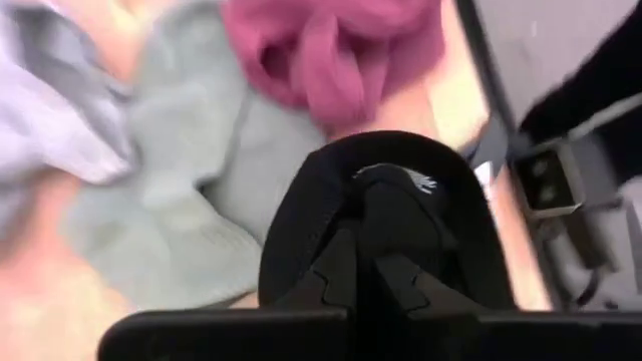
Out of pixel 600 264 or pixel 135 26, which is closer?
pixel 600 264

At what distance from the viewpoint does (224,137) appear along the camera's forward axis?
216 mm

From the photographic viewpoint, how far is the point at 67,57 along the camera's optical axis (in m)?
0.18

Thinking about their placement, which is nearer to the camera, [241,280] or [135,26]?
[241,280]

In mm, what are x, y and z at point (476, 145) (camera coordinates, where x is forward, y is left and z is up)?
(234, -111, 27)

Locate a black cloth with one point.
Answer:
[381, 201]

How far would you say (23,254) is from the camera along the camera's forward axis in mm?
204

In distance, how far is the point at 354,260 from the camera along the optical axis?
0.265 ft

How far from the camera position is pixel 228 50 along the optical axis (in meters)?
0.23

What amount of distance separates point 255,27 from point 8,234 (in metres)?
0.21

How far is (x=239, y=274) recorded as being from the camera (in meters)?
0.20

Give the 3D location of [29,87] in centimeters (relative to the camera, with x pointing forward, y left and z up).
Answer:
(18.2, 16.7, 5.4)

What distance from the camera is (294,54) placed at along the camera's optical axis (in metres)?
0.21

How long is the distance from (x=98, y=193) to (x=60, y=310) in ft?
0.25

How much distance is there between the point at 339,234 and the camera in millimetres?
101

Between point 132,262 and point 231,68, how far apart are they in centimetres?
14.4

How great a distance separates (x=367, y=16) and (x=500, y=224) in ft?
0.55
